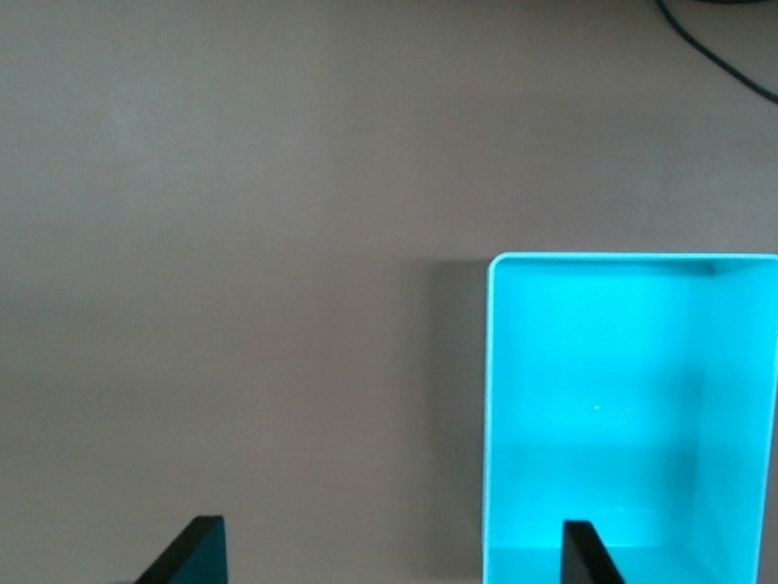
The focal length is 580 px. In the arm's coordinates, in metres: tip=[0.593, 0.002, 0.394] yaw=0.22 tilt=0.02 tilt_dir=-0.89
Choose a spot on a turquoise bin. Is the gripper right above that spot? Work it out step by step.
Turquoise bin: at (632, 362)
Where the gripper would land: (417, 332)
Offset right in the image ≈ 0.208 m
Offset up in the image ≈ -0.033 m
Image right, in the arm's axes = (cos(yaw), sin(yaw)) = (cos(0.22), sin(0.22)) = (0.976, 0.218)
Image up, in the arm's axes = (-sin(yaw), cos(yaw)) = (-0.218, 0.976)
Move = offset right · image right + offset up · image up = 0.208 · (0.976, 0.218) + (-0.033) · (-0.218, 0.976) = (0.210, 0.013) m
Target = tip + move = (0.593, 0.002) + (0.210, 0.013) = (0.803, 0.015) m
Length of the move = √(0.210² + 0.013²) = 0.210 m
Lined up (within 0.02 m)? 0.210 ≥ 0.02, so no
